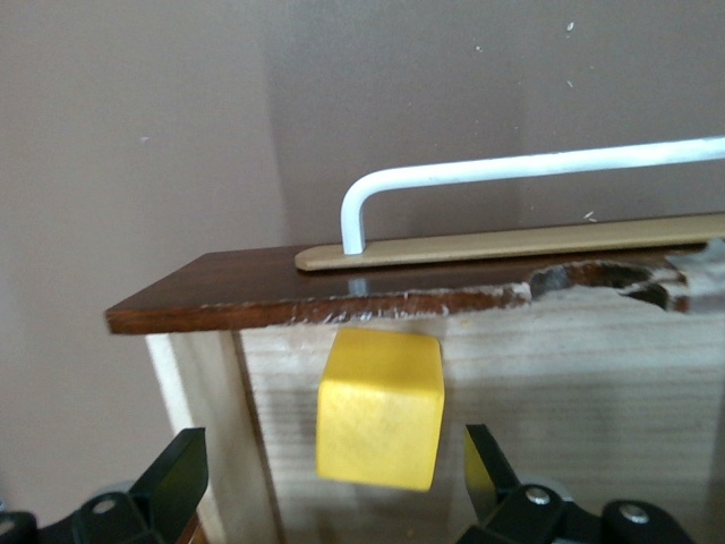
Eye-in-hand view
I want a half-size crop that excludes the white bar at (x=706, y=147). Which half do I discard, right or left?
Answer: right
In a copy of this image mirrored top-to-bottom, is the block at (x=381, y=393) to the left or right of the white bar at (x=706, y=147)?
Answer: left
